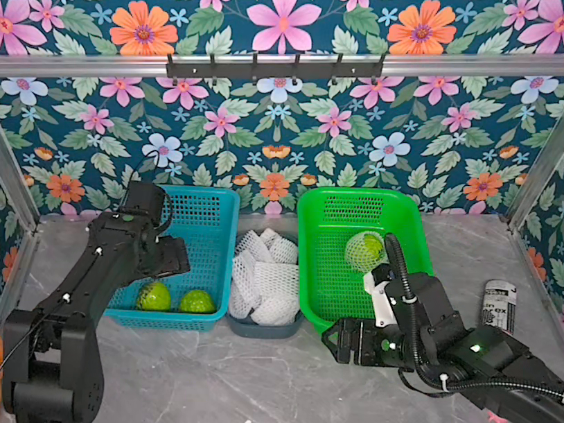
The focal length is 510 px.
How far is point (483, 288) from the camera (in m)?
1.078
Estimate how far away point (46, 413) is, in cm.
54.5
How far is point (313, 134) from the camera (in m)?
1.094
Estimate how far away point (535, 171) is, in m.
1.147
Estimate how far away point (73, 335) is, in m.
0.529
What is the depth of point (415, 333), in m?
0.605
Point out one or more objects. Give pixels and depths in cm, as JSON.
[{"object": "black hook rail", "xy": [254, 68], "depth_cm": 93.5}, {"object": "grey bin of nets", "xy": [240, 328], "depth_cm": 101.1}]
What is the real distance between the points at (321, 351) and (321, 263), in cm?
21.8
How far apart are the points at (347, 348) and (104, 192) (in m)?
0.749
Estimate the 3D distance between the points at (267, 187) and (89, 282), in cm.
67.1
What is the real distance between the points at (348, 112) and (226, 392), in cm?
61.3
